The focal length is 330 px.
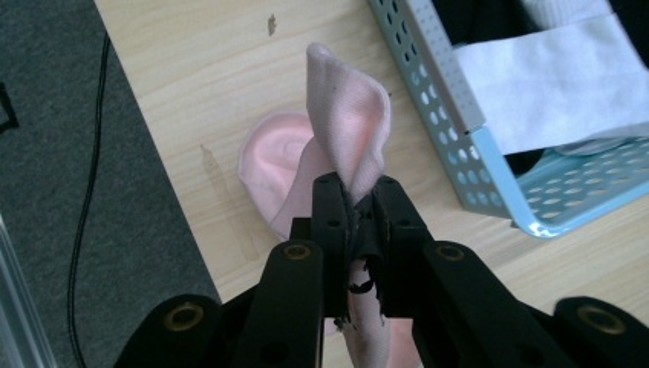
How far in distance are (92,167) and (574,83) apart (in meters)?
0.964

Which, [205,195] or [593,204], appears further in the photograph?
[205,195]

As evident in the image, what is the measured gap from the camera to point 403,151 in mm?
249

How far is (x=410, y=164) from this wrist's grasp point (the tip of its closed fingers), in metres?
0.148

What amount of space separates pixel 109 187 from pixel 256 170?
771 millimetres

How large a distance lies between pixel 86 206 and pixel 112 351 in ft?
1.207

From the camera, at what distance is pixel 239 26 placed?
0.245m

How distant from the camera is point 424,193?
9.79 inches

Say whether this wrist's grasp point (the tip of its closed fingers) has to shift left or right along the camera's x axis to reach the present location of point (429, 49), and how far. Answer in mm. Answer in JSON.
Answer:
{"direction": "right", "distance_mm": 43}

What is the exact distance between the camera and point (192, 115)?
240 mm

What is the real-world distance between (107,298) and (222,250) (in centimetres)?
78.3

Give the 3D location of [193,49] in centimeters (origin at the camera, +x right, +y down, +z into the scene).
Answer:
(-9.6, -9.8, 24.2)

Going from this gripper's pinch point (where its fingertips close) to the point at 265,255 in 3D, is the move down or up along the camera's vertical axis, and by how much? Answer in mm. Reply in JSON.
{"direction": "down", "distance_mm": 44}

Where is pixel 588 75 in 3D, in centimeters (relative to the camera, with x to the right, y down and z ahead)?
(17.9, -7.3, 22.3)

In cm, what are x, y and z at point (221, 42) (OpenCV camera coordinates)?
(-7.6, -10.4, 24.3)

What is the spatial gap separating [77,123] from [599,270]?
3.396 ft

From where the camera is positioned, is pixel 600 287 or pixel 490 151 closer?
pixel 490 151

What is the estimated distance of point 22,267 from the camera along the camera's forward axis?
81.1 centimetres

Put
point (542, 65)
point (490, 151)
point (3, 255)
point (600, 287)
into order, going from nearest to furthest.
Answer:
point (490, 151)
point (542, 65)
point (600, 287)
point (3, 255)

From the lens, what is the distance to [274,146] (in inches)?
9.44

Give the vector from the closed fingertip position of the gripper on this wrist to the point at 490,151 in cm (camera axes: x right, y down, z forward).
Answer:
(7.4, -2.4, 5.4)

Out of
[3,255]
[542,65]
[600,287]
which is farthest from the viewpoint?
[3,255]

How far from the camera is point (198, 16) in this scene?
24.3cm

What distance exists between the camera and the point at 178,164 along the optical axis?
238mm

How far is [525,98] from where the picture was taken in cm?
23.2

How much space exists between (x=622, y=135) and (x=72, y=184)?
102.5 cm
